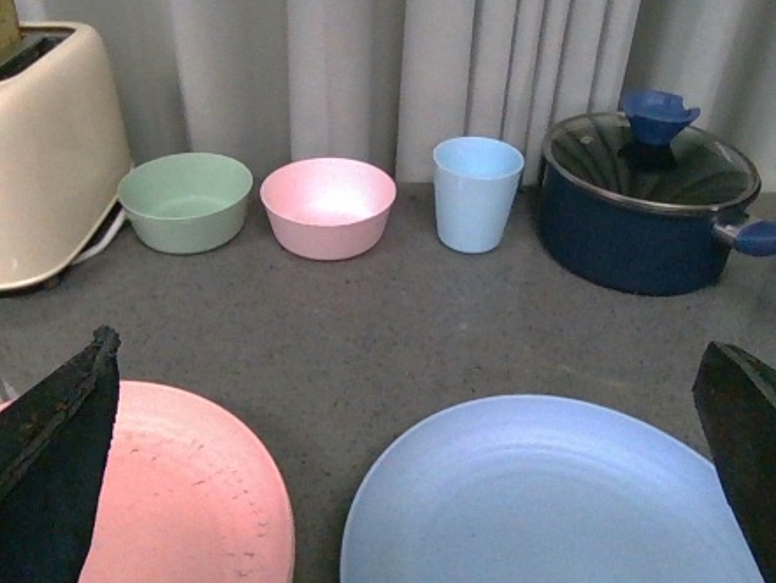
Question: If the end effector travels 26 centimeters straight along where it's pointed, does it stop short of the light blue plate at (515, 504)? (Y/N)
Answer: N

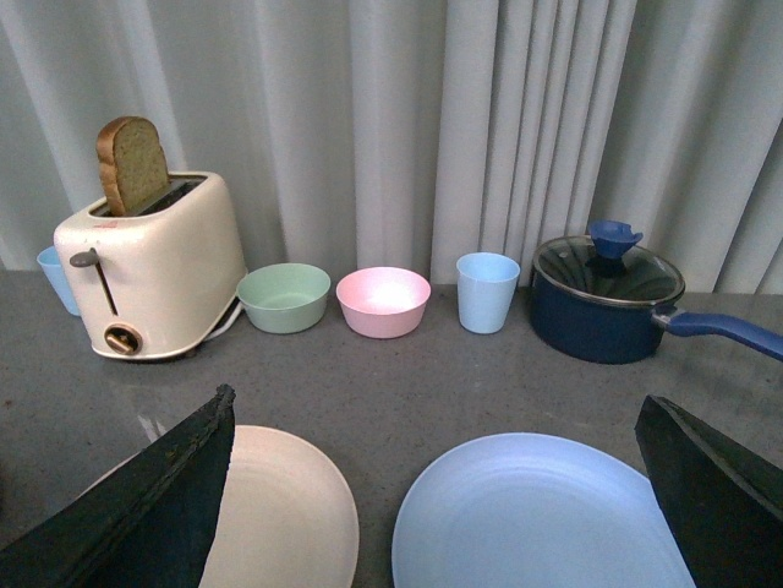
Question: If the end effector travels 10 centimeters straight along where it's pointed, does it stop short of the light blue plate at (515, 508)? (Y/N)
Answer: Y

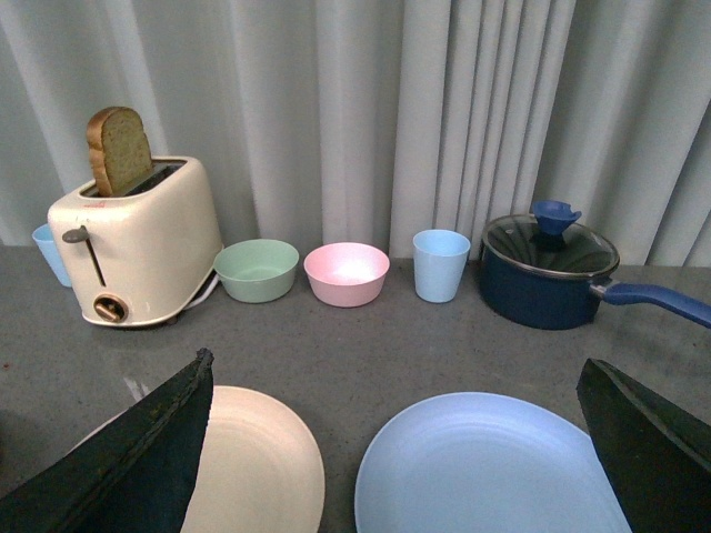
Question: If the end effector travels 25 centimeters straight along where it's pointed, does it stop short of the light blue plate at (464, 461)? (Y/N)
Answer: N

